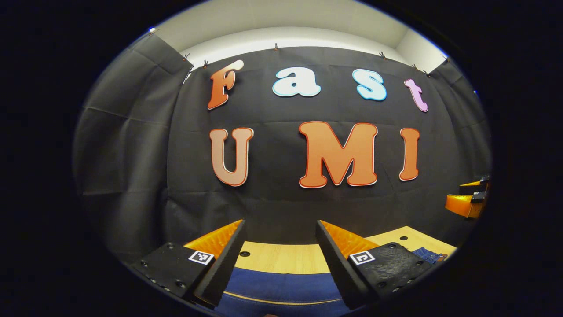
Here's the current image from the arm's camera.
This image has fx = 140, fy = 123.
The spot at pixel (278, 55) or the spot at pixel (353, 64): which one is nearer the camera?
spot at pixel (353, 64)
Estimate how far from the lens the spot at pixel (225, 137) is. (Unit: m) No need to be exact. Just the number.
0.69
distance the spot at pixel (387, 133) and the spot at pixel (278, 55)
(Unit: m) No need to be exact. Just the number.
0.85
